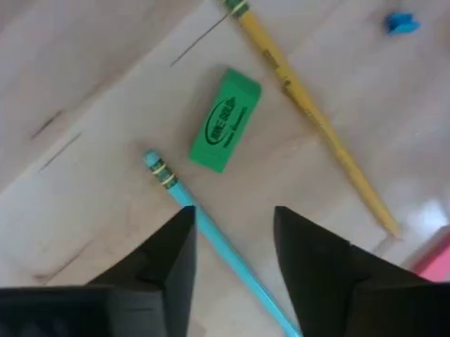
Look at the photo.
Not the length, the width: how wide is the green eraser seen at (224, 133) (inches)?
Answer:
0.8 in.
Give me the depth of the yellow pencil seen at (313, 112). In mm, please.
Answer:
164 mm.
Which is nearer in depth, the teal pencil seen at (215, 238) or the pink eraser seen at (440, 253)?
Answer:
The teal pencil.
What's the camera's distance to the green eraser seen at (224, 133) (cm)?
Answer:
15.3 cm.
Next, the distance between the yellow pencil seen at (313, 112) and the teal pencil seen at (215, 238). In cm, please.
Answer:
8.6 cm.
